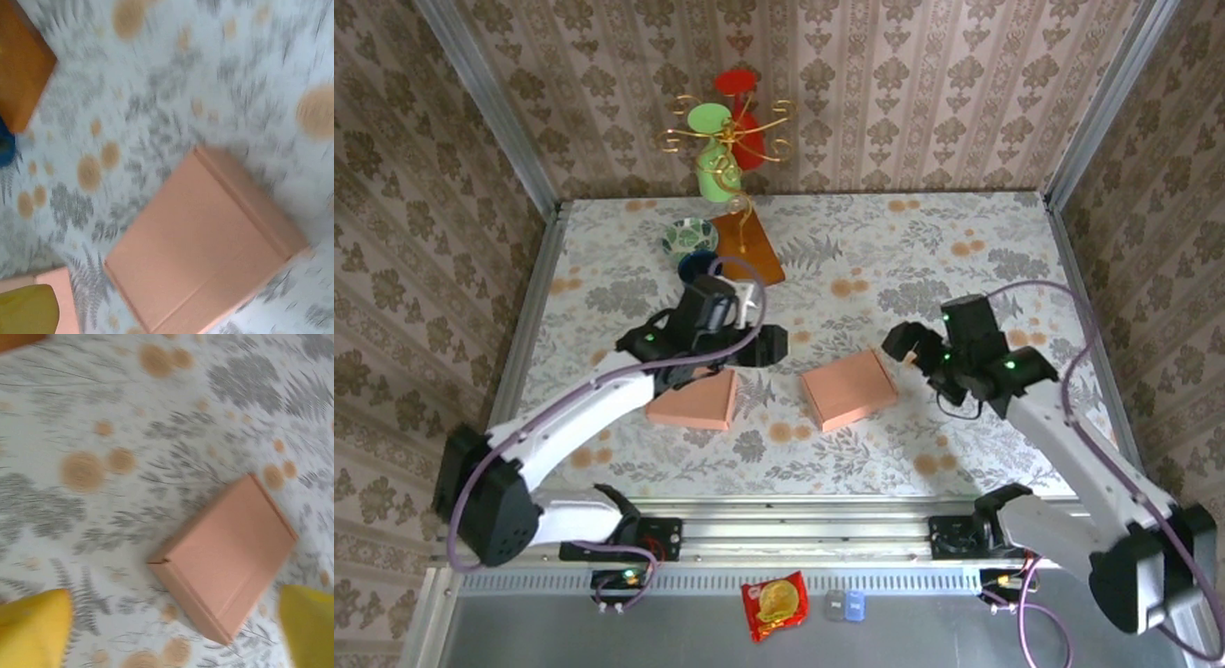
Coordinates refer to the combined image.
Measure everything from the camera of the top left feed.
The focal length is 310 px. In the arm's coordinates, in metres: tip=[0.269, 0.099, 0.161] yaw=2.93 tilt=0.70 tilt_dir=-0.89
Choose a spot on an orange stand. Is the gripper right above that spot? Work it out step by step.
Orange stand: at (11, 61)
Going straight down, the gripper lands at: (326, 224)
Gap right in the picture ≈ -0.379 m
Gap up in the picture ≈ 0.187 m
Picture right, in the arm's axes = (cos(yaw), sin(yaw)) = (cos(2.93), sin(2.93)) = (-0.978, 0.210)
Picture up, in the arm's axes = (-sin(yaw), cos(yaw)) = (-0.210, -0.978)
Move = gap right × picture right + gap up × picture up = -0.379 × (-0.978, 0.210) + 0.187 × (-0.210, -0.978) = (0.331, -0.262) m
Goal = tip + move = (0.269, 0.099) + (0.331, -0.262) = (0.600, -0.163) m
Length of the move = √(0.331² + (-0.262)²) = 0.422 m
Lined up (within 0.02 m)? 0.422 ≥ 0.02, so no
